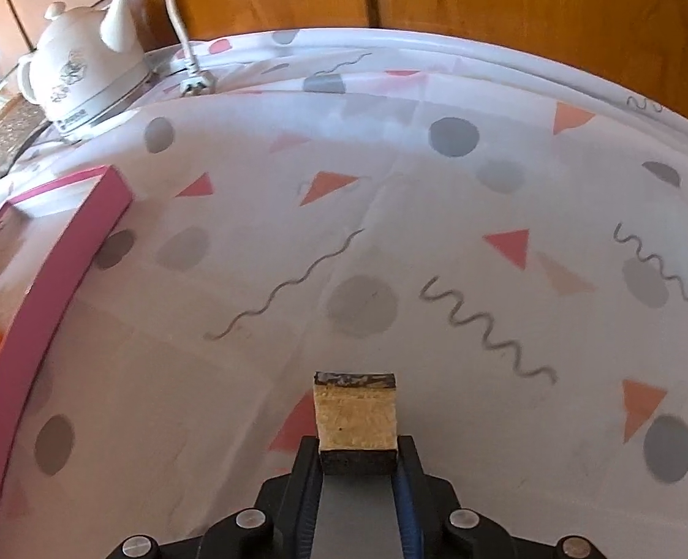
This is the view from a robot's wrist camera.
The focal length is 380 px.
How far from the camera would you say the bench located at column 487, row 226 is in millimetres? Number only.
179
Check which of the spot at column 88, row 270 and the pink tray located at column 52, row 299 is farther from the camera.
spot at column 88, row 270
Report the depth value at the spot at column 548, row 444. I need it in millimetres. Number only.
113
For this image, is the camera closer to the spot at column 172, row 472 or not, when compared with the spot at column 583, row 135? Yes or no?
Yes.
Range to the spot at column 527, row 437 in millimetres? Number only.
116
